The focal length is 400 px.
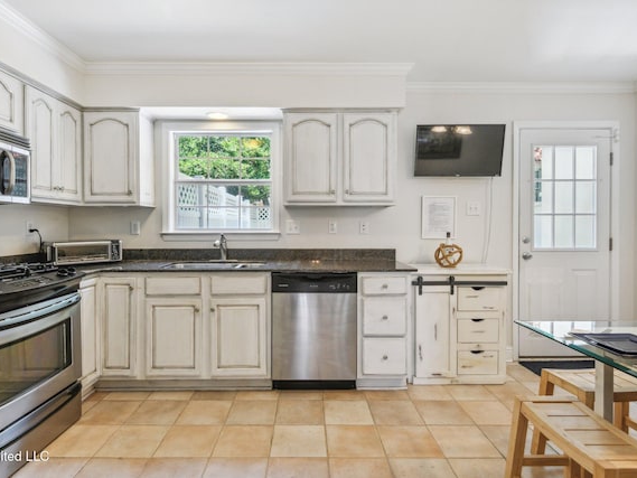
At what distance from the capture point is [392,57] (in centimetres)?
307

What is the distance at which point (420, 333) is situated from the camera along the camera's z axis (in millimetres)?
3064

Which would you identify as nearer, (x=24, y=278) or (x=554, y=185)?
(x=24, y=278)

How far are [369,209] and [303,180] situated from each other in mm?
707

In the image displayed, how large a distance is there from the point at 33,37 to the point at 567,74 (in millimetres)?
4064

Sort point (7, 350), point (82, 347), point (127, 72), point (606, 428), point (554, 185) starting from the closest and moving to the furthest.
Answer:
point (606, 428)
point (7, 350)
point (82, 347)
point (127, 72)
point (554, 185)

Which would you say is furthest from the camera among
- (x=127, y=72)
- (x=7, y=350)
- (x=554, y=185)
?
(x=554, y=185)

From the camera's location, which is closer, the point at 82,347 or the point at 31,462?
the point at 31,462

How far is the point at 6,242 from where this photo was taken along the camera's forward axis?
106 inches

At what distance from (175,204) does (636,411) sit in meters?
3.76

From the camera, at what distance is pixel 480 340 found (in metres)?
3.07

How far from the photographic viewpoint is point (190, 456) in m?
2.09

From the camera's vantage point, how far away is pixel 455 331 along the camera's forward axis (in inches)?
120

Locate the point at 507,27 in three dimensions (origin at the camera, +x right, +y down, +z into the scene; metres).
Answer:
(1.24, -1.38, 2.66)

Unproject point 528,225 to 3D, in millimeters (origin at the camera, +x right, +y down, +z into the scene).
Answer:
(1896, -121, 3670)

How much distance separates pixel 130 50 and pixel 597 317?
4568 millimetres

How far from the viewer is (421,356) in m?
3.07

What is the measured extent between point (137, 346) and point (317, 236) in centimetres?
167

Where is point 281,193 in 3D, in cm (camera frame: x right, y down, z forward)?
(-33, -41, 358)

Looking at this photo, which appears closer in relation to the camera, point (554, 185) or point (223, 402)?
point (223, 402)

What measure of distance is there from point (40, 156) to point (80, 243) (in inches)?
26.8

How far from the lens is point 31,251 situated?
2.94 meters

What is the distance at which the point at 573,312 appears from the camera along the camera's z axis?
3.70 metres
